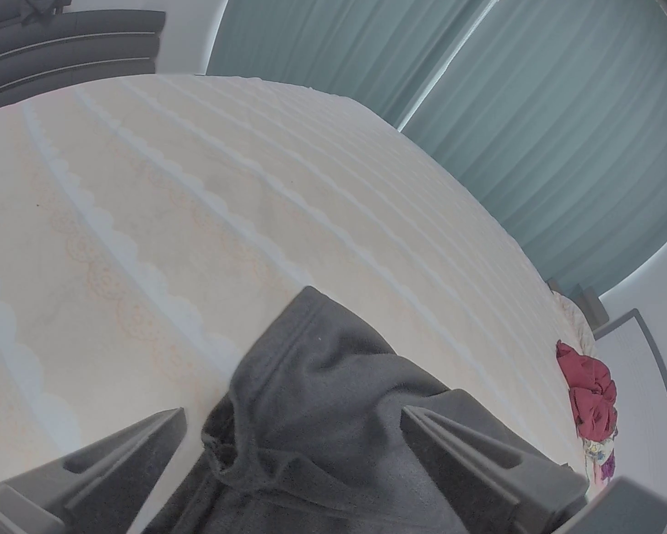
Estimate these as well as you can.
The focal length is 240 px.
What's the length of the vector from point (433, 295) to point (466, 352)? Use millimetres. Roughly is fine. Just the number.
69
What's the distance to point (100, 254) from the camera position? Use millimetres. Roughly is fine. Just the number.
93
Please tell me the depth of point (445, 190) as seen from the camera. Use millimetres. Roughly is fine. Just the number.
683
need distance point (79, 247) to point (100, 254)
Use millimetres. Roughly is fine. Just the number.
15
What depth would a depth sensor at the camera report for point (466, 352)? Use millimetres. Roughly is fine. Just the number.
224
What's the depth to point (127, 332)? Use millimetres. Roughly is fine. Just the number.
81
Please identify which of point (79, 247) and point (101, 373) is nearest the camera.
point (101, 373)
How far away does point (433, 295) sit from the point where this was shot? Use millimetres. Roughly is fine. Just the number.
250
